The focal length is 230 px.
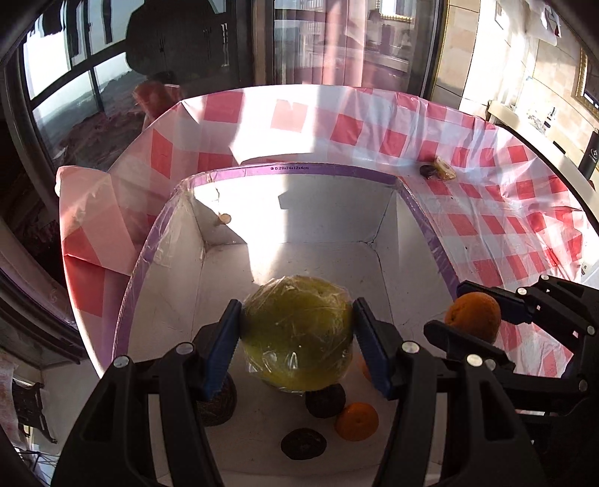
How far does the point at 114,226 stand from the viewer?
0.14 m

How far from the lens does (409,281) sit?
0.748 ft

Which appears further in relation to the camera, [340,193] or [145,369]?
[340,193]

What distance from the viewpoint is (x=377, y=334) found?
0.09 metres

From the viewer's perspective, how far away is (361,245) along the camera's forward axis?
0.32 m

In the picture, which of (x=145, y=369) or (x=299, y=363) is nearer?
(x=145, y=369)

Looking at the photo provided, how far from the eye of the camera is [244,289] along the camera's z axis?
0.905 ft

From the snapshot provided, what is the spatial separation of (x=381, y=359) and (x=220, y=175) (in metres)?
0.23

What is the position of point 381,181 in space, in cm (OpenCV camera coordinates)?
(9.3, -7.3, 23.9)

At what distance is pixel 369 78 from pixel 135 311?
783 millimetres

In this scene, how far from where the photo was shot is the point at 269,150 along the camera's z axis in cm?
37.6

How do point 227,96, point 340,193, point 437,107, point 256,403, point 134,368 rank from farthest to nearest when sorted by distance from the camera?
point 437,107
point 227,96
point 340,193
point 256,403
point 134,368

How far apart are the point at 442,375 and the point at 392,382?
0.81 inches

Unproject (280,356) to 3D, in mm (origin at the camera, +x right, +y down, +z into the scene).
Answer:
(-8, 48, 92)

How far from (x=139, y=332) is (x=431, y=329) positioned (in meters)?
0.21

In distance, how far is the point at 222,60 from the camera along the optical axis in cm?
36.5

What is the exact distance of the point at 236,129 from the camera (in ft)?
1.10
